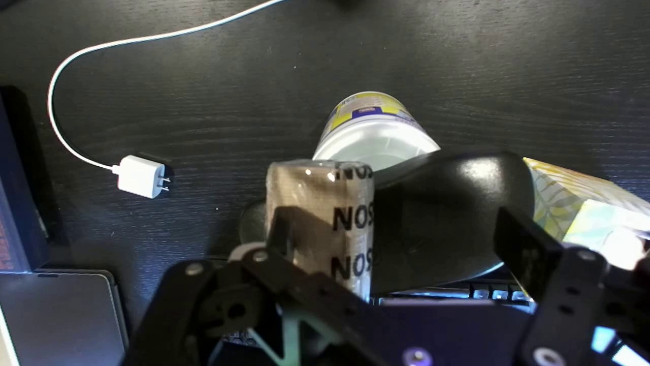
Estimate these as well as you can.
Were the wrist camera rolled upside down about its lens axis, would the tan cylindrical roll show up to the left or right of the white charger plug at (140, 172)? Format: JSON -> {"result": "left"}
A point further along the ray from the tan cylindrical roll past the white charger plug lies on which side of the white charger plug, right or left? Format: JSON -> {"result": "left"}
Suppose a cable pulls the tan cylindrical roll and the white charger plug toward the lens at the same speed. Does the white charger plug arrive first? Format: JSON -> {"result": "no"}
